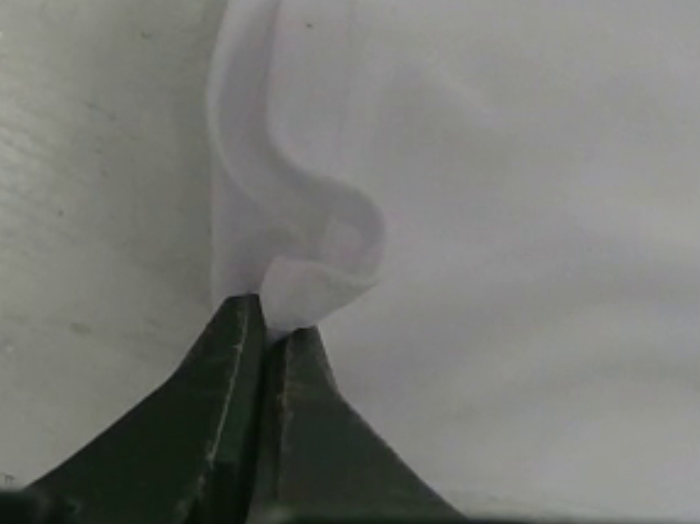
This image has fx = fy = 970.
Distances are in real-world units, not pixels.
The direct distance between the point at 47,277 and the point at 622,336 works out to 11.1 cm.
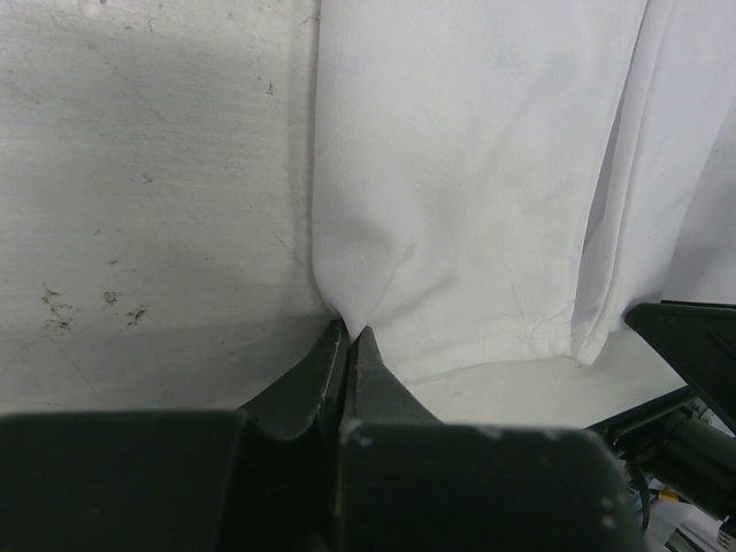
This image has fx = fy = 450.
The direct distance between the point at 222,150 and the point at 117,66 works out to 2.7 cm.
